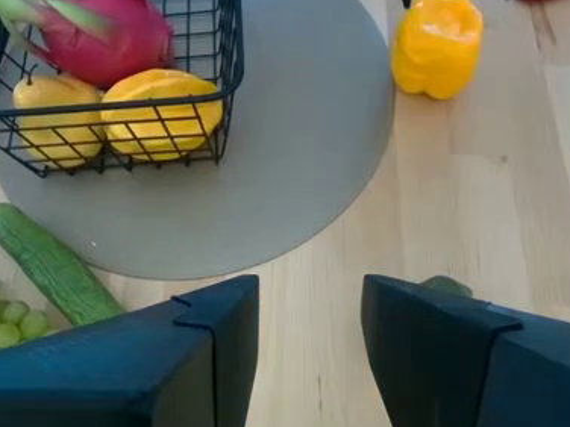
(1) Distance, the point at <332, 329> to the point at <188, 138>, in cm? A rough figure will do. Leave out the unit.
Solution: 19
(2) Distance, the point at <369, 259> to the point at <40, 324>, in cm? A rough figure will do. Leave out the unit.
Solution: 25
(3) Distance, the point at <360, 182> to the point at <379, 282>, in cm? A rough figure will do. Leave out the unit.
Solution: 32
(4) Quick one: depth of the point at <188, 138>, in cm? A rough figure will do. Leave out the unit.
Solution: 39
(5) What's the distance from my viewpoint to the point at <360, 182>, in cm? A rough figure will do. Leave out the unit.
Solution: 42
